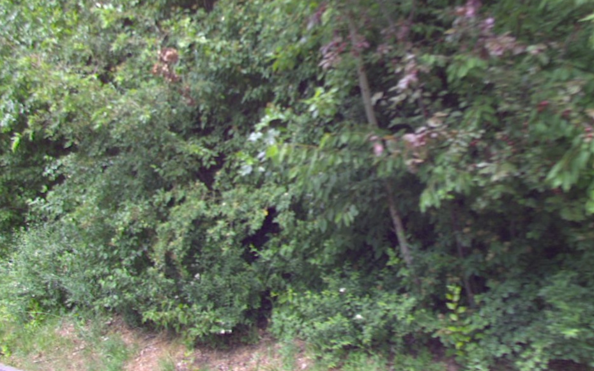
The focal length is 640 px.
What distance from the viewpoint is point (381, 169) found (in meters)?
4.45

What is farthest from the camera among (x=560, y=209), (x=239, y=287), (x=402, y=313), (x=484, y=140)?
(x=239, y=287)

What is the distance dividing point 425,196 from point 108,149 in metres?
4.15

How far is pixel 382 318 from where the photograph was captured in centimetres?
452

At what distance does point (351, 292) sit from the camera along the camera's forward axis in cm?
483

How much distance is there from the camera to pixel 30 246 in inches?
319

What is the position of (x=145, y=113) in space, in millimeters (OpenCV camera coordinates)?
(-1444, -655, 6138)

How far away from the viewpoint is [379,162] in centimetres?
426

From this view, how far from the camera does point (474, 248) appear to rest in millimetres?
4570

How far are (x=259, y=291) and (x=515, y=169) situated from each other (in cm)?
263

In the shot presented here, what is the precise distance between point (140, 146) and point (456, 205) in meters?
3.85

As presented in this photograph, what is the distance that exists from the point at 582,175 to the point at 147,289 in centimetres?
435

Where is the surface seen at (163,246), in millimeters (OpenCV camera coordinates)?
(-1205, 538, 5731)

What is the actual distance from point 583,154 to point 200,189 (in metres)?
2.98

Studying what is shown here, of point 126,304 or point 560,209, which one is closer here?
point 560,209

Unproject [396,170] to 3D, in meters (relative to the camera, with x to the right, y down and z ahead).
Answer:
(0.68, -0.10, 4.40)

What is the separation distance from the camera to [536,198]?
3793mm

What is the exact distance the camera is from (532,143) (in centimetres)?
392

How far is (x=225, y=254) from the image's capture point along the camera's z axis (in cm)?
587

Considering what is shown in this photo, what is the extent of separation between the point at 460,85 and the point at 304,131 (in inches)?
46.4

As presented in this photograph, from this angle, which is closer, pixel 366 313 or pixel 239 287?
pixel 366 313

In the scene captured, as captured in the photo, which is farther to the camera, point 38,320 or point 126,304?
point 38,320

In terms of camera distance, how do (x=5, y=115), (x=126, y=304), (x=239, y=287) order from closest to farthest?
(x=239, y=287), (x=126, y=304), (x=5, y=115)
